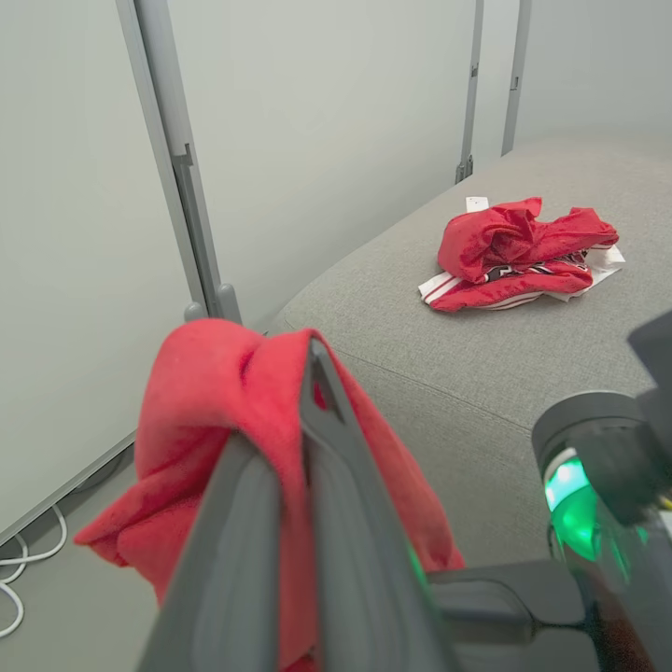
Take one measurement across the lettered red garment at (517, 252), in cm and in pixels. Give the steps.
Physical span ≈ 18.2 cm
Endpoints: (443, 269), (615, 231)
Span in pixels = √((615 - 443)² + (269 - 231)²) = 176 px
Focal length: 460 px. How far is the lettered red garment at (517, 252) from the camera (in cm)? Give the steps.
Distance = focal length · physical span / span in pixels = 460 · 18.2 / 176 = 47.6 cm
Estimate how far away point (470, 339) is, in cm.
45.7
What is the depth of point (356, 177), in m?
1.073
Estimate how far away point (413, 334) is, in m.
0.483
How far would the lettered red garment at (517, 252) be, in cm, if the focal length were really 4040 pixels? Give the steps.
Distance = focal length · physical span / span in pixels = 4040 · 18.2 / 176 = 417.8 cm
